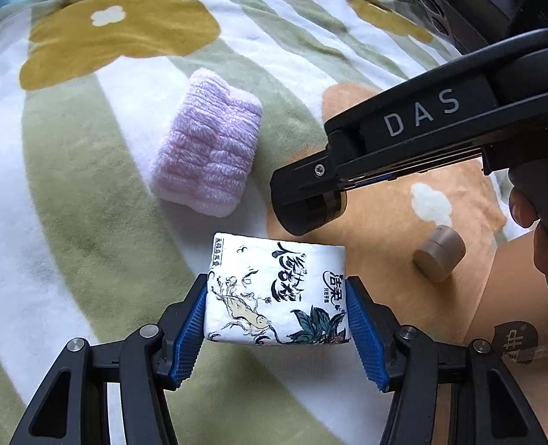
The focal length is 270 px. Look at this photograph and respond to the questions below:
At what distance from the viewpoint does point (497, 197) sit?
0.25m

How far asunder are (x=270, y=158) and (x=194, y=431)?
0.18 meters

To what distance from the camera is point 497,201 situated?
0.25 metres

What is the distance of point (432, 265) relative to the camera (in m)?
0.16

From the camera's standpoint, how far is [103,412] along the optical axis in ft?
0.18

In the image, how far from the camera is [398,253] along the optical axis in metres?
0.18

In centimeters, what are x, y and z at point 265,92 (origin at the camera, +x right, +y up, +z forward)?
(-0.8, 11.4, 21.4)

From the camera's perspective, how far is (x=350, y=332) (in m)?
0.10

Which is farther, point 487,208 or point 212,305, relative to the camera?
point 487,208

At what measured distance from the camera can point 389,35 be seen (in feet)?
1.27

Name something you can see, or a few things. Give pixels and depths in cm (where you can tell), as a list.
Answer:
- folded pink towel (206, 148)
- small tan jar (439, 258): 15.7 cm
- white tissue pack (275, 290): 10.2 cm

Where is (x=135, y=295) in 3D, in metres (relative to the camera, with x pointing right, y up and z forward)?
(-0.077, -0.040, 0.129)

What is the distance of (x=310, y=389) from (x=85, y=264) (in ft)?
0.49

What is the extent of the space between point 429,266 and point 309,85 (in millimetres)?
199

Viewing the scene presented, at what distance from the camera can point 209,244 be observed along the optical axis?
0.16 meters

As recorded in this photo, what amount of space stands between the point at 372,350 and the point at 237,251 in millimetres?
63

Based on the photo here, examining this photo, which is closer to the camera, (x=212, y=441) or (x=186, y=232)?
(x=212, y=441)
